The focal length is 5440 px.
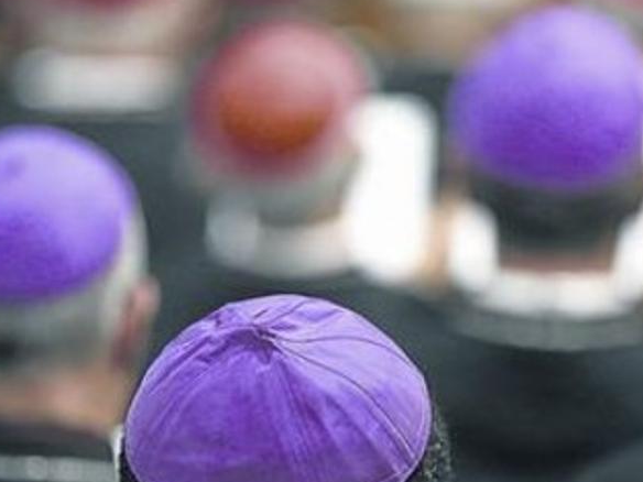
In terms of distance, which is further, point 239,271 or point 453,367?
point 239,271

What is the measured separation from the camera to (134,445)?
409 cm

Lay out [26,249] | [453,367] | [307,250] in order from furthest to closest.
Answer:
[307,250], [453,367], [26,249]

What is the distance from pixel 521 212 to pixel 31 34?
7313 millimetres

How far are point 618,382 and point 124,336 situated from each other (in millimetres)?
1282

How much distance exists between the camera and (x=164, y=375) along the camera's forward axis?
4089 mm

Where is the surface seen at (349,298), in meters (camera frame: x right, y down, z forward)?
(0.04, 0.09, 8.62)

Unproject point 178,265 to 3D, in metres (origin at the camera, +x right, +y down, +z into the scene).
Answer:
(-0.25, 0.04, 9.57)

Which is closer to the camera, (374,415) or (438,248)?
(374,415)

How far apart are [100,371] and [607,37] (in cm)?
209

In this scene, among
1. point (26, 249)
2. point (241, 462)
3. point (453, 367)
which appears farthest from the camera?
point (453, 367)

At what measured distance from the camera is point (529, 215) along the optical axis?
7.52 meters

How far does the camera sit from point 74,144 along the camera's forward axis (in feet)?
21.1

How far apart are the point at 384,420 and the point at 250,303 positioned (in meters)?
0.21

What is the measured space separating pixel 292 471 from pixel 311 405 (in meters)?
0.06

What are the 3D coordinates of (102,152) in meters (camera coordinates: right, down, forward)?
(-0.47, -0.19, 11.68)

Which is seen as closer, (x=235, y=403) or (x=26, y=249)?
(x=235, y=403)

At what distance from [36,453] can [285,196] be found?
3.38m

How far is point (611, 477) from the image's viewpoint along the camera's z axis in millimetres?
5608

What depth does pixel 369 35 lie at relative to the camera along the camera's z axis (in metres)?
17.1

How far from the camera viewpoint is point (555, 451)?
23.6 feet

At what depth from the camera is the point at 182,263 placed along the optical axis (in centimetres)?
966

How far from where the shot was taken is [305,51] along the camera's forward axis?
910cm
